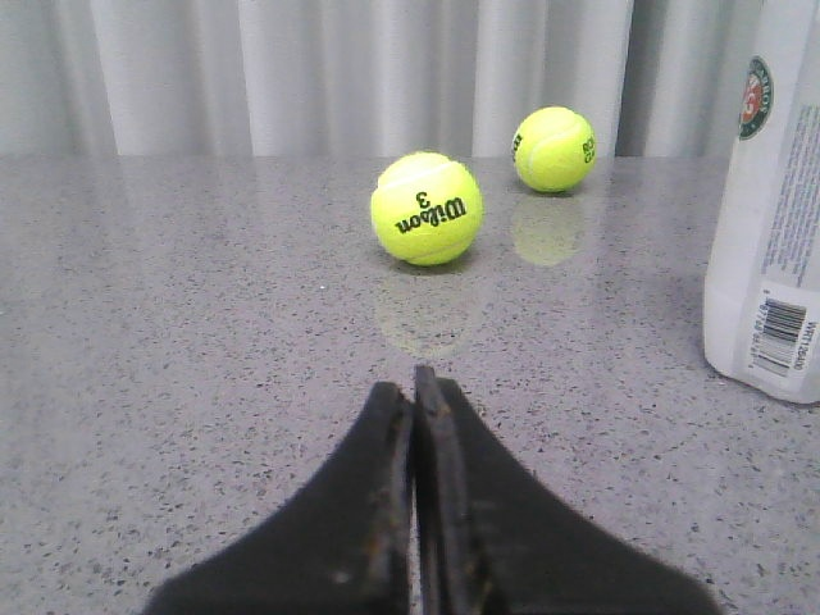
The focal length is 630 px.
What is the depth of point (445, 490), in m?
0.079
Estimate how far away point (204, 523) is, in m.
0.204
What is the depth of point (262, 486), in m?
0.219
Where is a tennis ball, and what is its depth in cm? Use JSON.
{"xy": [426, 201], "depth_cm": 35.8}
